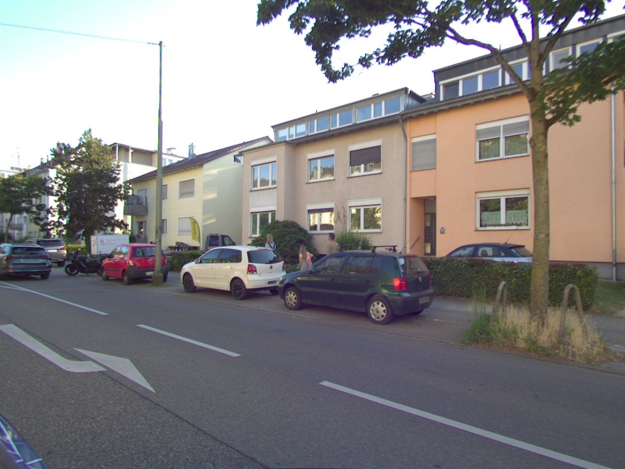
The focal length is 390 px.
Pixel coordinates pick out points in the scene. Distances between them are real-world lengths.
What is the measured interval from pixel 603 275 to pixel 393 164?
12.6 meters

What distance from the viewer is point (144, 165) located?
47774 millimetres

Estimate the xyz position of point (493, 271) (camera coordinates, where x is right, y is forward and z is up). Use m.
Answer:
(4.61, 9.95, -0.92)

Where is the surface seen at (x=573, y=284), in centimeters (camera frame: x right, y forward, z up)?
(394, 590, -73)

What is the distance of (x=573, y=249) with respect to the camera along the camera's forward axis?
14944 mm

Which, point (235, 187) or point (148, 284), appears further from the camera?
point (235, 187)

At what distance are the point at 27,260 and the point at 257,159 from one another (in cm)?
1441

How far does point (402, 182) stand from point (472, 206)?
3766 millimetres

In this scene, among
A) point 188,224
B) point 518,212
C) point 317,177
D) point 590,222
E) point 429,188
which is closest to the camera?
point 590,222

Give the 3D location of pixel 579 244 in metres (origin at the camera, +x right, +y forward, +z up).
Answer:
(10.13, 14.80, -0.38)

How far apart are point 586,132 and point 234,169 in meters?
26.4

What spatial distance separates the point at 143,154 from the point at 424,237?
38.9 meters

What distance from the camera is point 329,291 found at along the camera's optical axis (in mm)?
8354

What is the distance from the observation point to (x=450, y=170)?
18.2 metres

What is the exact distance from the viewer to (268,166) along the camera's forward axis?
93.0 feet

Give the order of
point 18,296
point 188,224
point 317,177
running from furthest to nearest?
point 188,224 → point 317,177 → point 18,296

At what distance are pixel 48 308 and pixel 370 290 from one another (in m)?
7.20

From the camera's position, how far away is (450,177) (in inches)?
717

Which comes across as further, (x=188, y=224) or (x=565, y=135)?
(x=188, y=224)

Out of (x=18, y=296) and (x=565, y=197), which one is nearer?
(x=18, y=296)

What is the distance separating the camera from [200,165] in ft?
104

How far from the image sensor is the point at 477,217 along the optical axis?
17529 mm

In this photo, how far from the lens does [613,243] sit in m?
14.1
